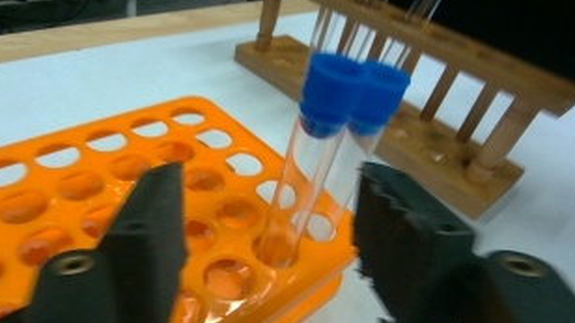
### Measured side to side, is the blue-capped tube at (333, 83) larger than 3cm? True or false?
False.

